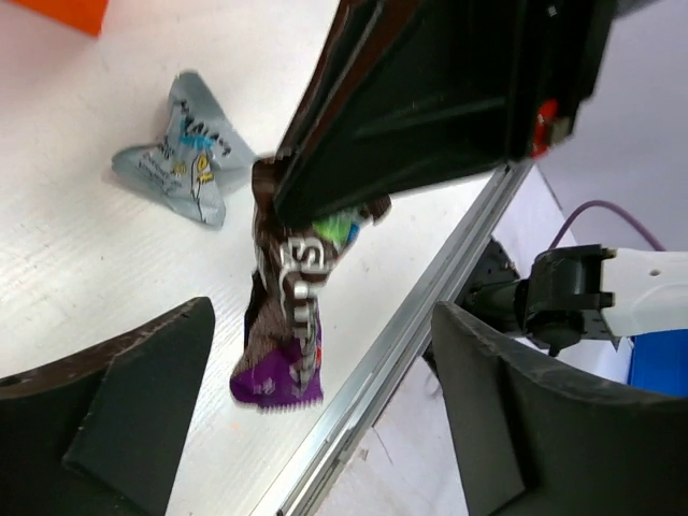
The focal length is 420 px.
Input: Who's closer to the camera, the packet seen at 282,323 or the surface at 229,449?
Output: The packet seen at 282,323.
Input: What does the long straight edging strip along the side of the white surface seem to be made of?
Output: It seems to be made of a silvery metal, perhaps aluminium.
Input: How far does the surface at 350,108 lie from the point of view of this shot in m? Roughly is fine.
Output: 0.12 metres.
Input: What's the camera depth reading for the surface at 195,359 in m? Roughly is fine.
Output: 0.13 metres.
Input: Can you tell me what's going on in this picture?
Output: Black gripper fingers are around a brown and purple snack wrapper above a pale surface, with a silvery wrapper lying nearby.
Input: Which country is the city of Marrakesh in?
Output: Morocco
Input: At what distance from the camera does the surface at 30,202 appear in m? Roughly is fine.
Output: 0.25 metres.
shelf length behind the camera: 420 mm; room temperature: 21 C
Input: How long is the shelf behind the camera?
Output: The shelf behind the camera is 420 mm long.
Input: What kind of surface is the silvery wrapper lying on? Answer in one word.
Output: Table
